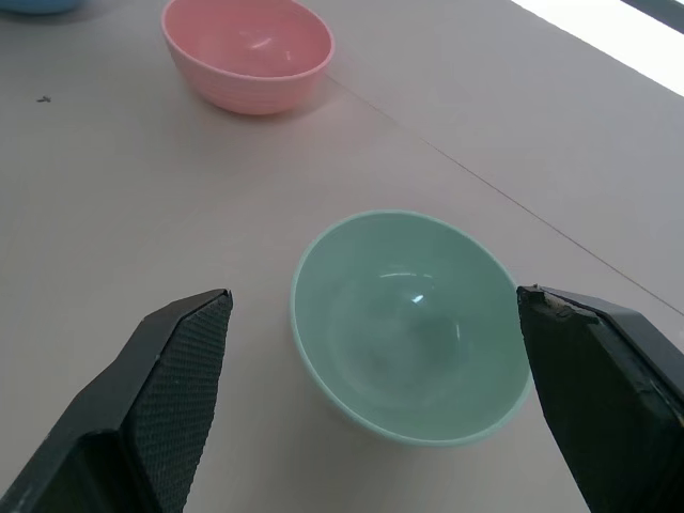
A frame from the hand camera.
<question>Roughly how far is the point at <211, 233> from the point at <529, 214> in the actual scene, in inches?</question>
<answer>9.9 in.</answer>
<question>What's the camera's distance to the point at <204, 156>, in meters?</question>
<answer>0.308 m.</answer>
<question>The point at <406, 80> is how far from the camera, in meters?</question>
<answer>0.415 m.</answer>
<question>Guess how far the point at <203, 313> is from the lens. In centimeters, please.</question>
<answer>8.4 cm.</answer>
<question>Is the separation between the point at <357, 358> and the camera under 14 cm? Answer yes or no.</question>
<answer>No.</answer>
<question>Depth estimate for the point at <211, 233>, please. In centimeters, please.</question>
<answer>27.3 cm.</answer>
